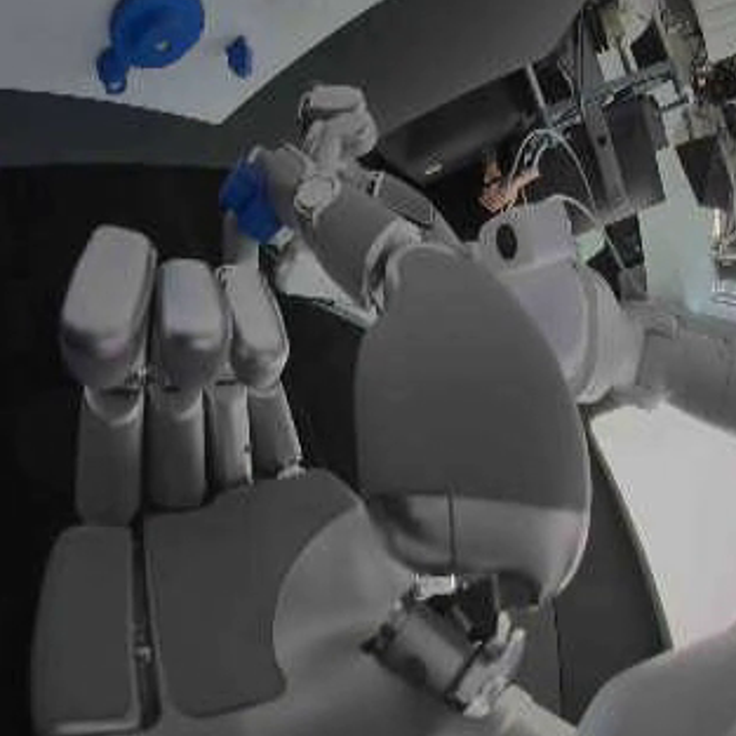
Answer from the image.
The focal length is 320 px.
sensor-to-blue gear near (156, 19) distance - 10.3 centimetres
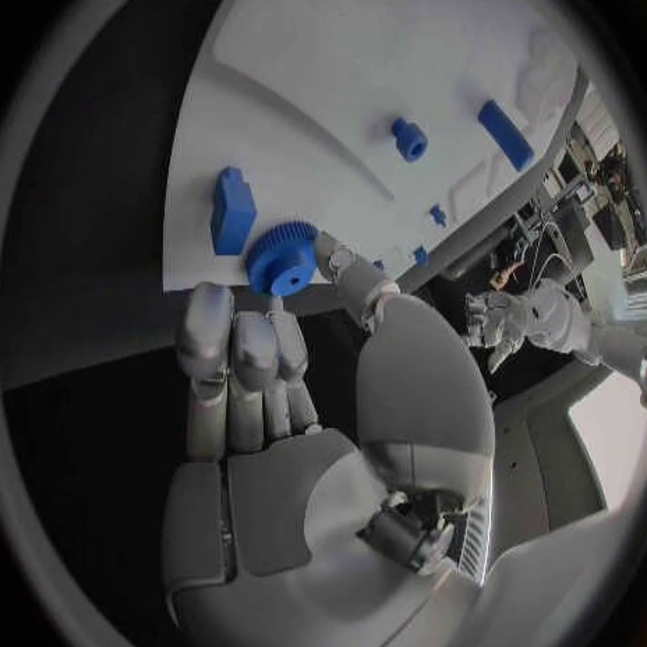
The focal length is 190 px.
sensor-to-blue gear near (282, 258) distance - 12.3 centimetres
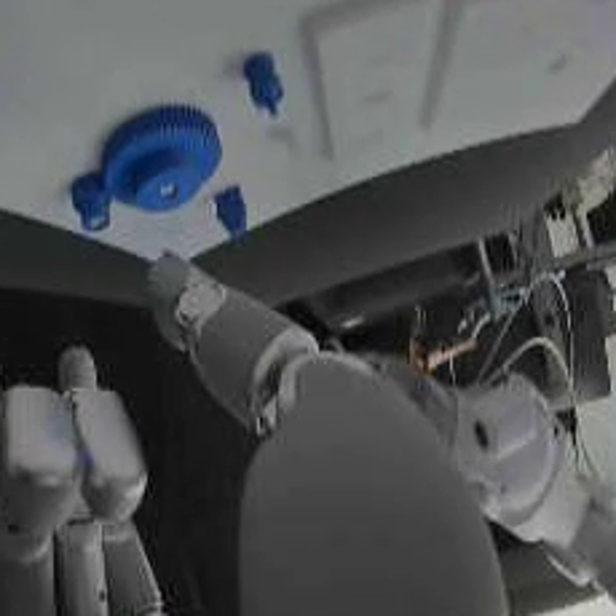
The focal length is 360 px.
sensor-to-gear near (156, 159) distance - 15.8 centimetres
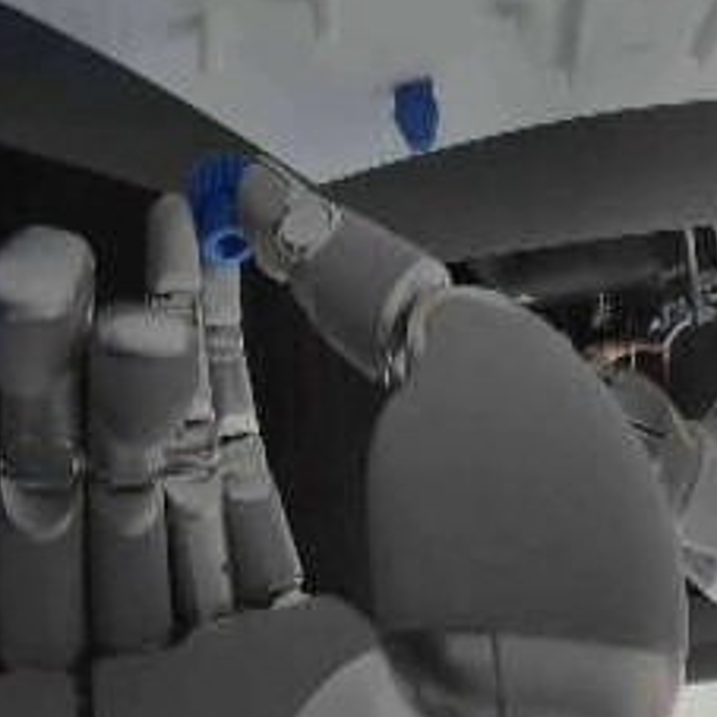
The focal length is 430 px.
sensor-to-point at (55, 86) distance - 14.1 centimetres
